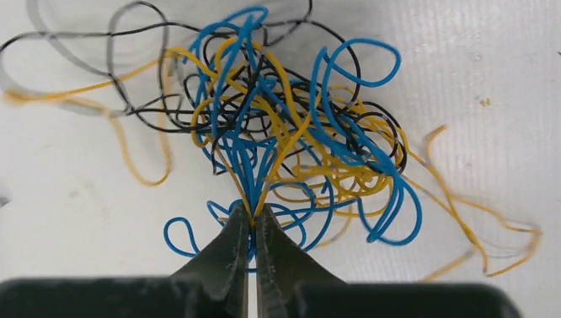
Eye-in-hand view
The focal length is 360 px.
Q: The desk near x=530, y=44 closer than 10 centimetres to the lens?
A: No.
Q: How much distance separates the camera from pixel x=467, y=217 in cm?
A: Roughly 20 centimetres.
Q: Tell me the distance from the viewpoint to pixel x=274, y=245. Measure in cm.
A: Roughly 10 centimetres.
